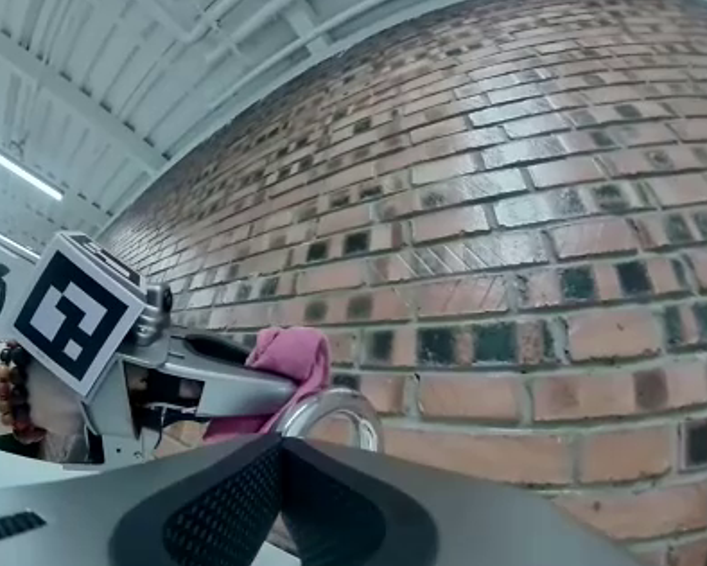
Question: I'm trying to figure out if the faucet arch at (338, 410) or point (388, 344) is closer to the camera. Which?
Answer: faucet arch at (338, 410)

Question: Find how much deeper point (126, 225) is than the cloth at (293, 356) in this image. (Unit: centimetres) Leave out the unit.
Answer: 134.2

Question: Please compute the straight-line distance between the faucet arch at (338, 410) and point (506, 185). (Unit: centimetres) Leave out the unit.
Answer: 40.1

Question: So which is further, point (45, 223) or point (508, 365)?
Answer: point (45, 223)

